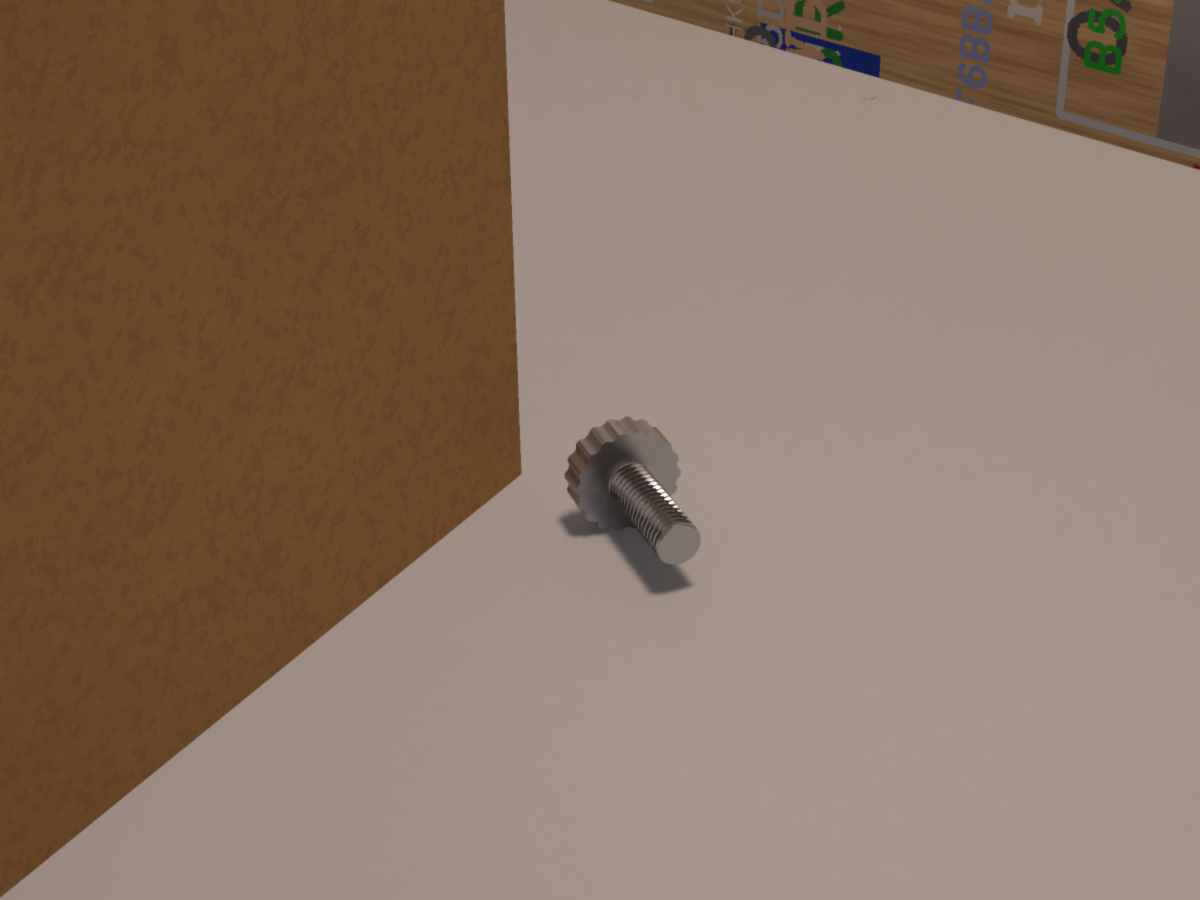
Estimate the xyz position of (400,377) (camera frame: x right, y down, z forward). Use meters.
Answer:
(-0.040, -0.014, 0.418)

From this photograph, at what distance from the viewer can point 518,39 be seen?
72.3cm

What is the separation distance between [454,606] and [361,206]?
0.086 metres

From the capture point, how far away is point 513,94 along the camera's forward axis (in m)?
0.677

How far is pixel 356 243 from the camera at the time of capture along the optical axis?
39.3 centimetres

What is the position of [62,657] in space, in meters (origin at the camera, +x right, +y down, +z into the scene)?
(-0.090, 0.035, 0.351)

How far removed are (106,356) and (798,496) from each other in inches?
6.87

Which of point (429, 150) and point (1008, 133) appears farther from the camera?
point (1008, 133)

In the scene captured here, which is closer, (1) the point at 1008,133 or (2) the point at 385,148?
(2) the point at 385,148

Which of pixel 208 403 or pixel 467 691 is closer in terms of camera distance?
pixel 208 403

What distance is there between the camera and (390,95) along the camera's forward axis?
0.390 metres

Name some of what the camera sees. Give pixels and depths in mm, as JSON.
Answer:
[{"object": "bolt", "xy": [632, 486], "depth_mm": 435}]

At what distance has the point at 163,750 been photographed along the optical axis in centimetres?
38.1

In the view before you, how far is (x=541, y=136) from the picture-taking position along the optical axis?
2.117 ft

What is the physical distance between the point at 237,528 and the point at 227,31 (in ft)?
0.301

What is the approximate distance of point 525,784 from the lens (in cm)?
37.6

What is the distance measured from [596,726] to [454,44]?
0.133 meters

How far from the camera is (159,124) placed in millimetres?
338
